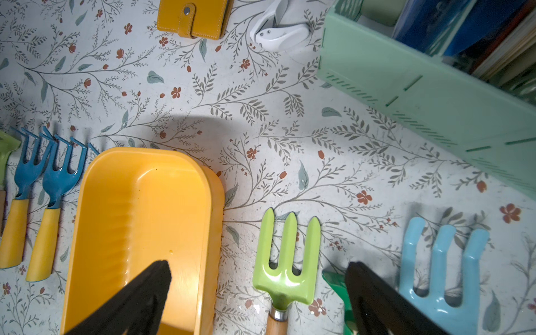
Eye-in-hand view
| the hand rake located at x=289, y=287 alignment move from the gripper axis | Right by 3.2 centimeters / down by 12.8 centimeters |
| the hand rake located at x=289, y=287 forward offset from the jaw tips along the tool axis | 7.3 centimeters |
